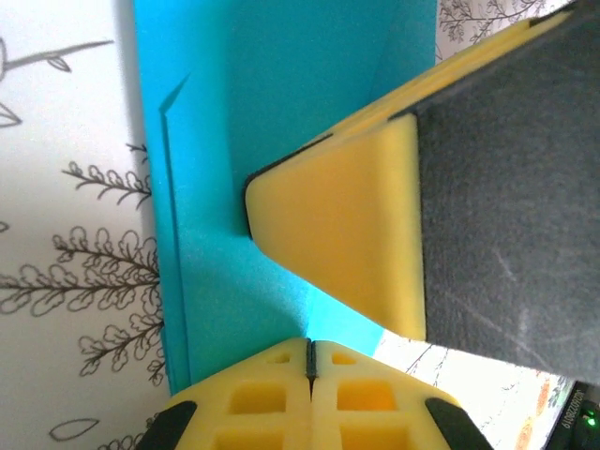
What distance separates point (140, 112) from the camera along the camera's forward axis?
0.206 ft

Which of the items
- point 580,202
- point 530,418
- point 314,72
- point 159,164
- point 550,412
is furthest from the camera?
point 550,412

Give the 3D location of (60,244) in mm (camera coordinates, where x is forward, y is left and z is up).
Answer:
(58, 39, -3)

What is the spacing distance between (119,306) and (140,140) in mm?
30

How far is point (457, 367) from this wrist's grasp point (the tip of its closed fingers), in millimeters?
102

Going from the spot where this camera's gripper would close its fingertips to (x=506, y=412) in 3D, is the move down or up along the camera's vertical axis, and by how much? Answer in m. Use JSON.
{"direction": "down", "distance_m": 0.080}

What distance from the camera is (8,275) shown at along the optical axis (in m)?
0.05

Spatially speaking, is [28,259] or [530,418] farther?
[530,418]

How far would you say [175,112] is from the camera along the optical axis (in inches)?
2.59

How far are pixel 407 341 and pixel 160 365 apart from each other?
0.296 feet

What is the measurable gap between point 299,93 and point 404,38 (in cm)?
4.3

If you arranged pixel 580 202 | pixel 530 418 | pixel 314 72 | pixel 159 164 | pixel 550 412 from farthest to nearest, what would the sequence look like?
pixel 550 412 → pixel 530 418 → pixel 314 72 → pixel 159 164 → pixel 580 202

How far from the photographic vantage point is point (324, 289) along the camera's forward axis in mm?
66

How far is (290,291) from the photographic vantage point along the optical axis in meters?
0.09

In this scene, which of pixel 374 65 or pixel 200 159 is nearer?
pixel 200 159

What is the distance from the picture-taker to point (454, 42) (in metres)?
0.13

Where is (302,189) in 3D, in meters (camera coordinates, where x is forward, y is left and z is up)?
(0.061, 0.000, 0.006)

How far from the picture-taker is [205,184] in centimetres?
7.2

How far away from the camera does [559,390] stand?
0.30 m

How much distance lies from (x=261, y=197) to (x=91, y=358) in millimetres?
41

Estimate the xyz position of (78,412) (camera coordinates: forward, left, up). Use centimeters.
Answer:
(6.3, 3.9, -3.2)

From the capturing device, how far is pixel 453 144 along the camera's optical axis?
0.05 metres

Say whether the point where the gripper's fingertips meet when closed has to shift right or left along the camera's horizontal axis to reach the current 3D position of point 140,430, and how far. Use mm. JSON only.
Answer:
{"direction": "left", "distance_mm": 34}

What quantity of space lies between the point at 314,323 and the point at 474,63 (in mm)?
71

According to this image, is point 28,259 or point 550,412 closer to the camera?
point 28,259

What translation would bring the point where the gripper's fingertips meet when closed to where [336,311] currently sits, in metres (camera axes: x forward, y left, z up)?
(0.009, -0.007, 0.010)
